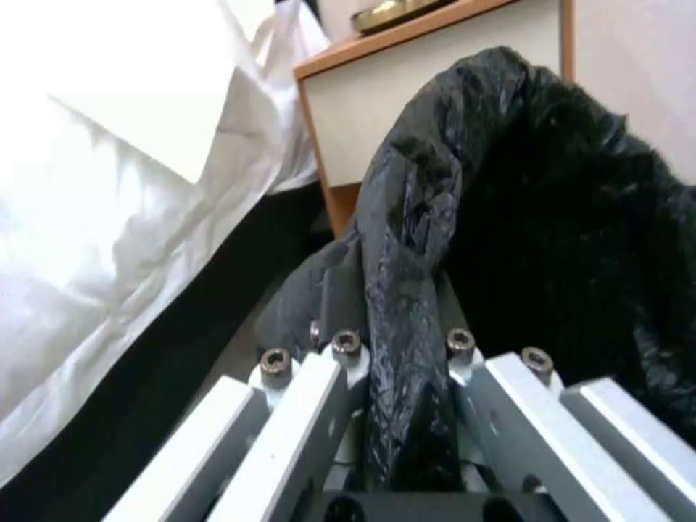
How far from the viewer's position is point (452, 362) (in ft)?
0.327

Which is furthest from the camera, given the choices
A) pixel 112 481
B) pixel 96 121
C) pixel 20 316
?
pixel 112 481

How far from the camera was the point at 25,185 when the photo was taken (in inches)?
11.23

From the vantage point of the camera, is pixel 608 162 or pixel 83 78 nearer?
pixel 608 162

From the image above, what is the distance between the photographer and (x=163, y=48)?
31.7 centimetres

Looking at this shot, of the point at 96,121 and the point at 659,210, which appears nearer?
the point at 659,210

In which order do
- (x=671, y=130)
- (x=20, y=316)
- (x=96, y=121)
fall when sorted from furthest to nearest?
(x=671, y=130), (x=96, y=121), (x=20, y=316)

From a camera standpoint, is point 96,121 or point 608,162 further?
point 96,121

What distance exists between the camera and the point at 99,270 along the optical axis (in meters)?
0.331

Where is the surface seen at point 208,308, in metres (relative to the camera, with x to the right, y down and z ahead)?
(-0.201, 0.053, 0.502)

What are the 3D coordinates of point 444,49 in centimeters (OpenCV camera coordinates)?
(12.9, -21.3, 47.4)

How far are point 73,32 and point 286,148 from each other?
35.7cm

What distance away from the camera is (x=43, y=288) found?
29.0cm

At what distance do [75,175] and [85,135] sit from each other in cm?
3.1

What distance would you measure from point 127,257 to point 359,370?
345 mm

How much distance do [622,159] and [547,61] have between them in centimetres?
32.2

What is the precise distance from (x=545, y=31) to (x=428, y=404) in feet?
1.516

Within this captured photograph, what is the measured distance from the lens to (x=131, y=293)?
0.366 meters

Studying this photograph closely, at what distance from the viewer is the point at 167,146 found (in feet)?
1.115

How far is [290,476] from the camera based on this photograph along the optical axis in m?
0.066

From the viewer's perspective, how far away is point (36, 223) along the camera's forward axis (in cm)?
28.8

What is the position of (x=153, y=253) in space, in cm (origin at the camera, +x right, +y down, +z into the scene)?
(-21.3, -0.5, 38.0)

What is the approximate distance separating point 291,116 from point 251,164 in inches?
7.39
